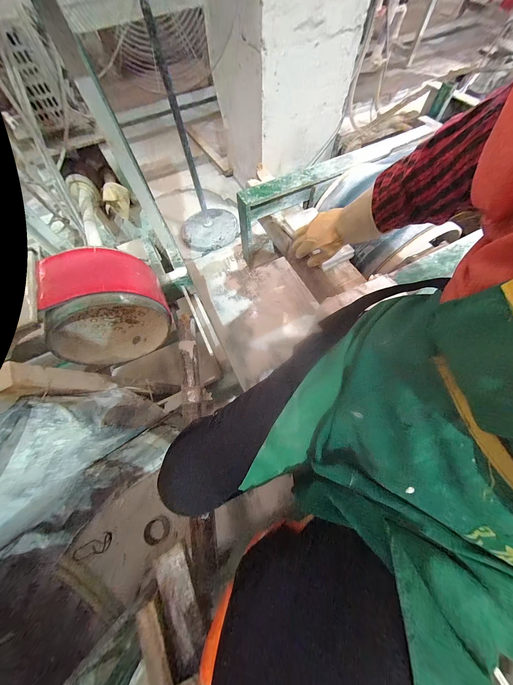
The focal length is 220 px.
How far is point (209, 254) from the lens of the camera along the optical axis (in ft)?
4.899

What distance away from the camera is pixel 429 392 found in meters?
0.220

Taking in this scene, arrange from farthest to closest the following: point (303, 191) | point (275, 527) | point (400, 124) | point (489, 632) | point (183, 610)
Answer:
1. point (400, 124)
2. point (303, 191)
3. point (183, 610)
4. point (275, 527)
5. point (489, 632)

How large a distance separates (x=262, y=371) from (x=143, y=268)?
745 mm

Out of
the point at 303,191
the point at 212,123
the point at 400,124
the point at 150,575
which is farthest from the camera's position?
the point at 212,123

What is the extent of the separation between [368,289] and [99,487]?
1193 mm

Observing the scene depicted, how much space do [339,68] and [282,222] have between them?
1.192 meters

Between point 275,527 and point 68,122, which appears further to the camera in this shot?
point 68,122

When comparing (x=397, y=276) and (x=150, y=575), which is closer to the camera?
(x=397, y=276)

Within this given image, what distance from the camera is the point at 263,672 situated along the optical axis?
0.823ft

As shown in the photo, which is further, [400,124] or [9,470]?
[400,124]

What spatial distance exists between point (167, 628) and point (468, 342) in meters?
0.740

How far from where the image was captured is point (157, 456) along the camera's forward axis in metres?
0.967

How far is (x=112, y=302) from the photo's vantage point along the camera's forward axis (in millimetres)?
470

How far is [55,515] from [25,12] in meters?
1.523

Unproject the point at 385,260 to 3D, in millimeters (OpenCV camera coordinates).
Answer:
(313, -199, 531)

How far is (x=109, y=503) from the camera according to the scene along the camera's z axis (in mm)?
945

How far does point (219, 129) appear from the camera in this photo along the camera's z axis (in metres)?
2.031

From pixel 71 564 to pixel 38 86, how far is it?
1565 mm

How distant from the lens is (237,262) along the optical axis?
4.722 ft

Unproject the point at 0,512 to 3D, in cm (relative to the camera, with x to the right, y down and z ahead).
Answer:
(-62.1, 41.0, 52.9)

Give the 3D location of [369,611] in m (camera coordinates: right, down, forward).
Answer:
(0.181, 0.429, 0.349)

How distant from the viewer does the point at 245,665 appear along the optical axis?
250mm
